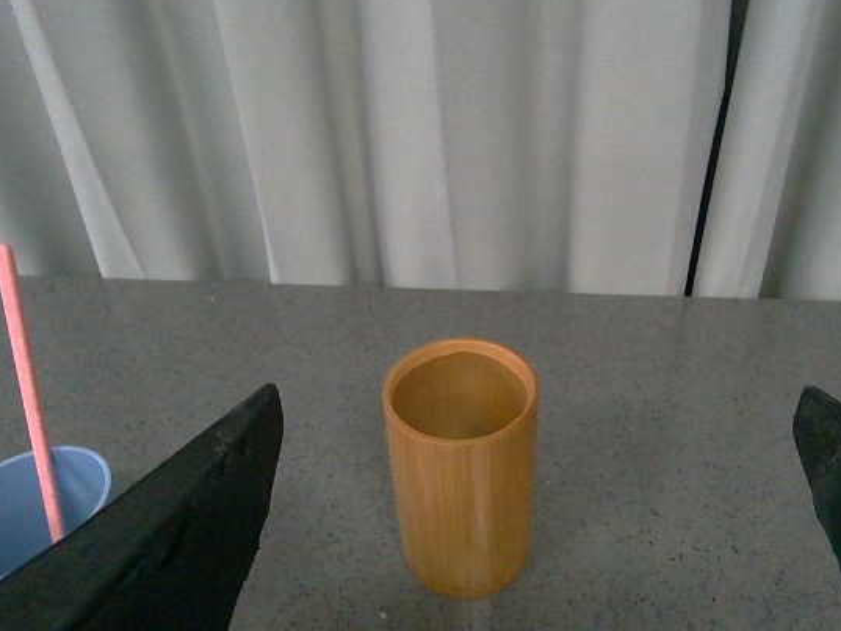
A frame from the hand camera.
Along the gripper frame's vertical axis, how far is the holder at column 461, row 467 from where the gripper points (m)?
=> down 0.165
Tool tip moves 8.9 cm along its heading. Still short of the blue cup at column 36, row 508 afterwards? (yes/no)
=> Yes
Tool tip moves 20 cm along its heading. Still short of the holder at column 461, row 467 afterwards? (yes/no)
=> No
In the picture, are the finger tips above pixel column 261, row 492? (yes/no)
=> Yes
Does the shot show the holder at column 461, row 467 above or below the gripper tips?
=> Below
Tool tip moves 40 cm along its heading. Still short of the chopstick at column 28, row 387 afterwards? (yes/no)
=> No
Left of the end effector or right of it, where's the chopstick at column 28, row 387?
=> left
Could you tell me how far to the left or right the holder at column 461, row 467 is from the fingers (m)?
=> left 0.016
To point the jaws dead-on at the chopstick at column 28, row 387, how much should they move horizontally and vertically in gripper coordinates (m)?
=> left 0.236, then down 0.142
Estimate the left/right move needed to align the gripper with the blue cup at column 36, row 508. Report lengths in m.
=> left 0.242
